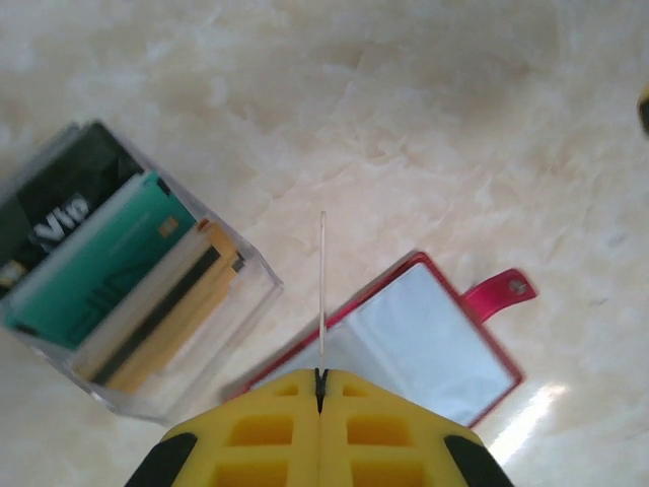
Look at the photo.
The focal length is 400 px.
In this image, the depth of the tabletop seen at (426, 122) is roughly 0.30 m.
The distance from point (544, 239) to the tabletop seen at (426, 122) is 0.12 m.
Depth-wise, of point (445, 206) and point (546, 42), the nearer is point (445, 206).
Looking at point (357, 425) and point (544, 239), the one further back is point (544, 239).
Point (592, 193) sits 0.30 m from the camera.
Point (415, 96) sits 0.30 m from the camera.
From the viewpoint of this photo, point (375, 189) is 0.28 m away.
